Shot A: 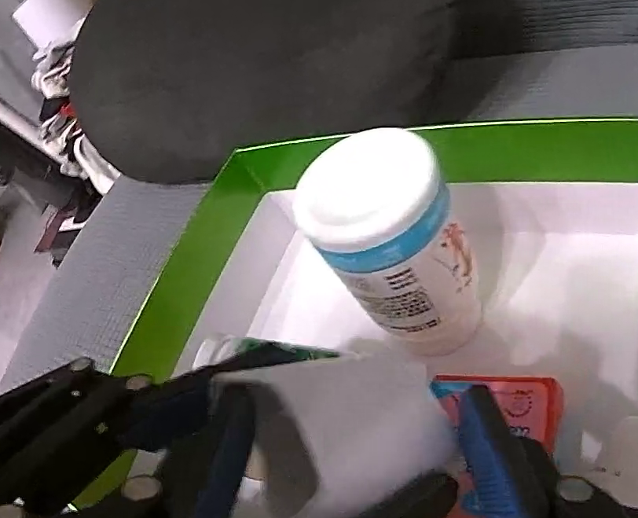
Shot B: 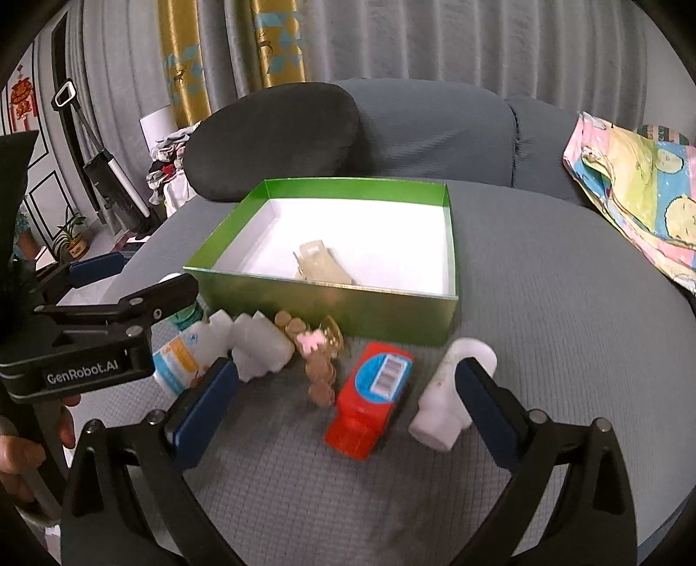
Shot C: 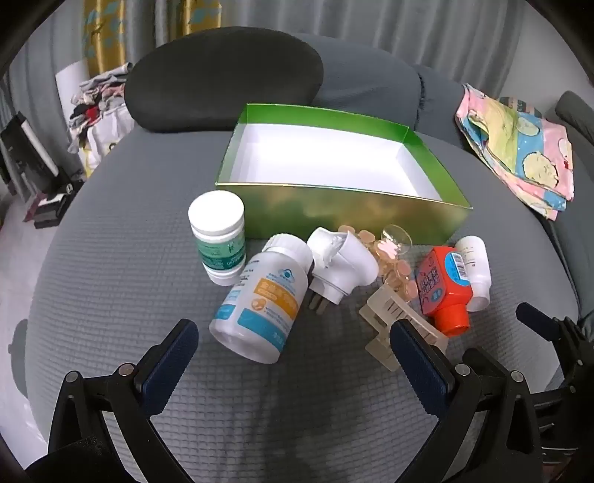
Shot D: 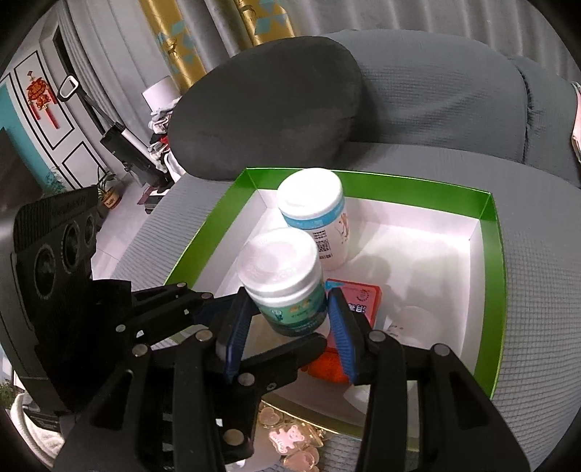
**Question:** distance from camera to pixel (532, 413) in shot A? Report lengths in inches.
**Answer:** 5.5 in

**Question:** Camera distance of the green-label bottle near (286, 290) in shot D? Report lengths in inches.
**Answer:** 3.5 in

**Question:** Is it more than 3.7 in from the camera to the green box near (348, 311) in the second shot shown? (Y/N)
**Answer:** Y

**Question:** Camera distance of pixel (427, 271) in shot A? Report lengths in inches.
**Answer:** 6.2 in

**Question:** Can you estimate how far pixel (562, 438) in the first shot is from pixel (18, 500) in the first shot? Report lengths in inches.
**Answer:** 7.2 in

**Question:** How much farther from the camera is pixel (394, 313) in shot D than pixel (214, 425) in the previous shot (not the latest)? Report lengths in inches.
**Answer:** 2.0 in

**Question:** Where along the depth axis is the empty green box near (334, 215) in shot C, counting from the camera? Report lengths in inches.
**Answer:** 8.1 in

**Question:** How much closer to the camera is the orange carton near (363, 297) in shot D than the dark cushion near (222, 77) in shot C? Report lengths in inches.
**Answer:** 5.5 in

